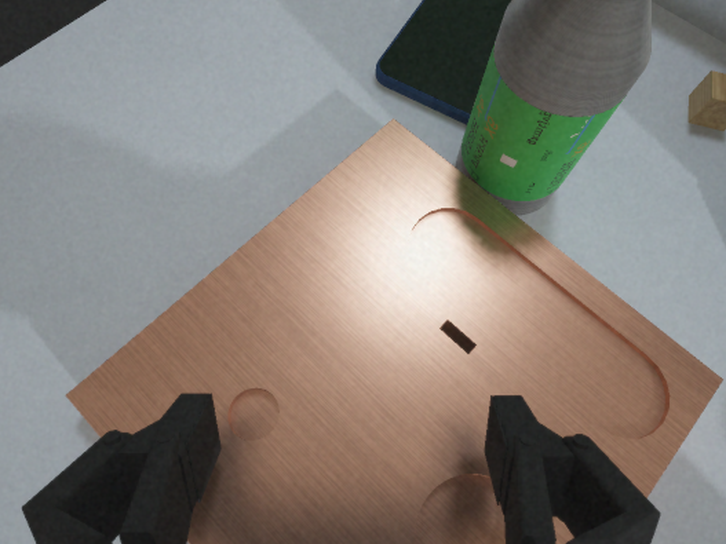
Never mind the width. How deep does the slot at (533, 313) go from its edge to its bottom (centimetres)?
0.3 cm.
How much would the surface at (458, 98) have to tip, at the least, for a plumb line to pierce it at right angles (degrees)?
0°.
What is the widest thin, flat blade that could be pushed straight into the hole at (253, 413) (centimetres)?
1.9 cm.
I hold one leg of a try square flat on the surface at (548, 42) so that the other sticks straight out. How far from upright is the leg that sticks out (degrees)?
61°.
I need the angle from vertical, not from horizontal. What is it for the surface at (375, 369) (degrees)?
90°.
